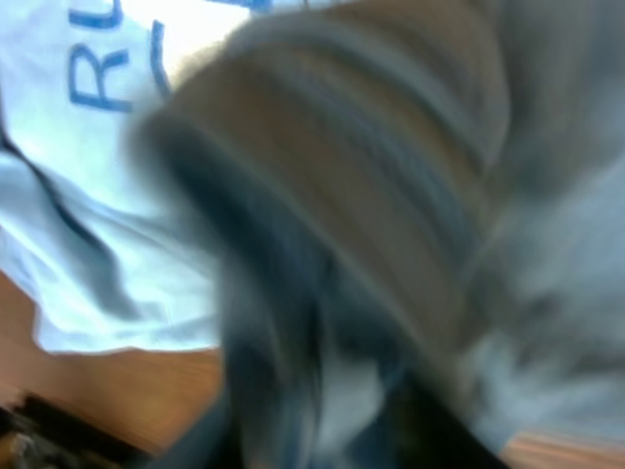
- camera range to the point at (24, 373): 42.6 centimeters.
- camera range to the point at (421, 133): 12.7 centimeters.
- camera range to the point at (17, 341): 39.7 centimeters.
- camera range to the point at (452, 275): 14.5 centimeters.
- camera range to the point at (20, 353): 40.7 centimeters.
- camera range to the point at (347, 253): 12.7 centimeters.
